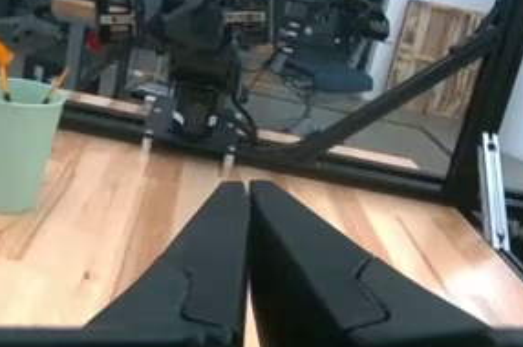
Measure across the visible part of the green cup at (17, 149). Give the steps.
Actual span ≈ 12.2 cm
Endpoints: (17, 79), (17, 212)
Span in the image = 212 - 79 = 133 px
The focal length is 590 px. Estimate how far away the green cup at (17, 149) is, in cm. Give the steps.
Depth = focal length × actual span / span in the image = 590 × 12.2 / 133 = 54.1 cm
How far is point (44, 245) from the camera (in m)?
0.486
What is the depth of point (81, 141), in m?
0.732
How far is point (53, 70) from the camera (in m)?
2.535
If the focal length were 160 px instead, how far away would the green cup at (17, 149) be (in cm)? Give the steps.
Depth = focal length × actual span / span in the image = 160 × 12.2 / 133 = 14.7 cm
